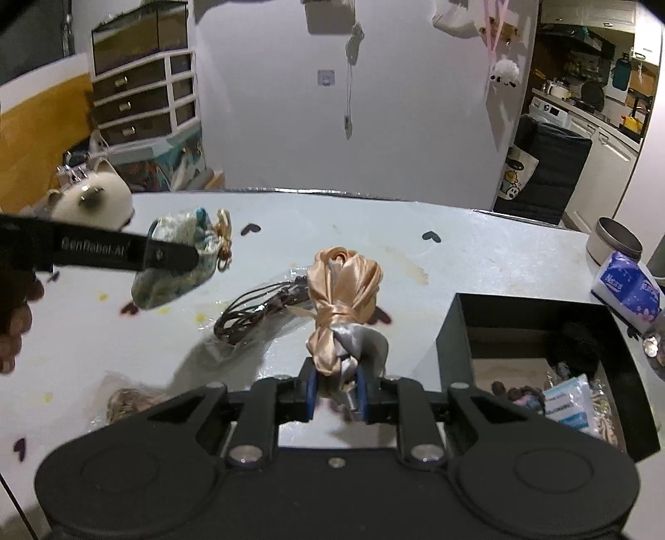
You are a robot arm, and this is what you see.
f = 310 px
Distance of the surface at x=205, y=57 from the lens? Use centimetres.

78.3cm

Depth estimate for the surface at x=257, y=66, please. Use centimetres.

82.1cm

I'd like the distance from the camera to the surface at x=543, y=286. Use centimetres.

36.6cm

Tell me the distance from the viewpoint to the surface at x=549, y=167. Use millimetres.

973mm

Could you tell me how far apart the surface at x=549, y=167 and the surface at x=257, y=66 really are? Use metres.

1.171m

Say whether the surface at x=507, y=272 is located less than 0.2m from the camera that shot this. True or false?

false

